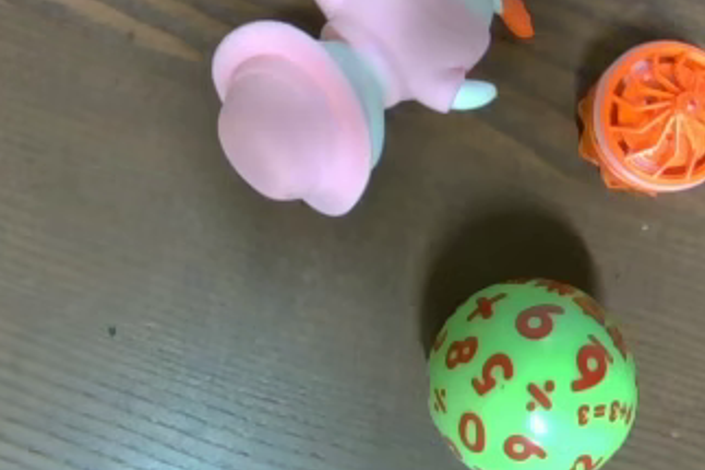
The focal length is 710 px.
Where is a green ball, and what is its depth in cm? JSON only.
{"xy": [531, 366], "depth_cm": 20.2}
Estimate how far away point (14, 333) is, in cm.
25.8
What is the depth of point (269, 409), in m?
0.262
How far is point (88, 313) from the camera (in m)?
0.259
